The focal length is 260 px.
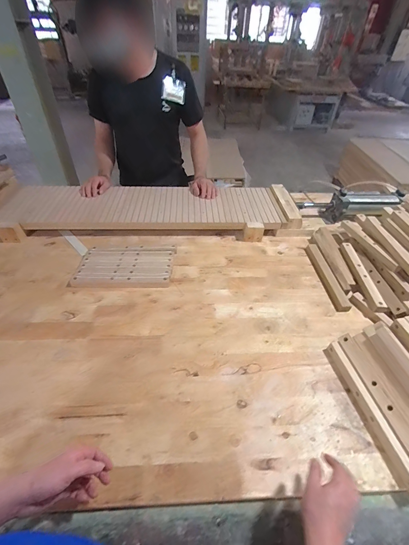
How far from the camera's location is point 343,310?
0.82 meters

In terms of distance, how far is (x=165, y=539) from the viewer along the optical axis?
454mm

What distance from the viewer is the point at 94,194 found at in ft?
3.78

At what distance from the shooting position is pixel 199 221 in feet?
3.47

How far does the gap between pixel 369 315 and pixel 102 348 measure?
2.541 feet

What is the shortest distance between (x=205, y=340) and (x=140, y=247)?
0.45 meters

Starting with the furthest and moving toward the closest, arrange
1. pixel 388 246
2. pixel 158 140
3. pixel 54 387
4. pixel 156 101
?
pixel 158 140, pixel 156 101, pixel 388 246, pixel 54 387

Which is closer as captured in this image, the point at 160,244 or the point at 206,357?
the point at 206,357

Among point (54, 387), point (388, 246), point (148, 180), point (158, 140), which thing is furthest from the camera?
point (148, 180)

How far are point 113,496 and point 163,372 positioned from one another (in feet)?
0.81

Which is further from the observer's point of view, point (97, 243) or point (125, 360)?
point (97, 243)

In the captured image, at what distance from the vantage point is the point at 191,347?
0.71 m

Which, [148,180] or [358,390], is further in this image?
[148,180]

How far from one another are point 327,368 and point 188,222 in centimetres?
69.5

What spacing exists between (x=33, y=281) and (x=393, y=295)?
1130 mm

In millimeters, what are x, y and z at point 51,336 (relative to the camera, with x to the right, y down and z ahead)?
(-411, 173, 709)

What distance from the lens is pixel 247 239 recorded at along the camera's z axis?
1063 millimetres

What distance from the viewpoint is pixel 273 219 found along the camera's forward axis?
3.640 ft

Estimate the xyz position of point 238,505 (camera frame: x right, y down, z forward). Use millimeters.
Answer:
(63, 438, 496)

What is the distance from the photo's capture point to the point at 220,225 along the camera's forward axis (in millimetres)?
1059

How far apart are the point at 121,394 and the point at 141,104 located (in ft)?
3.66

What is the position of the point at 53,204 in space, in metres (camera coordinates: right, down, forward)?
(-0.626, -0.284, 1.093)

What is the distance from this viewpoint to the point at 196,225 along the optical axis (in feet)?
3.48
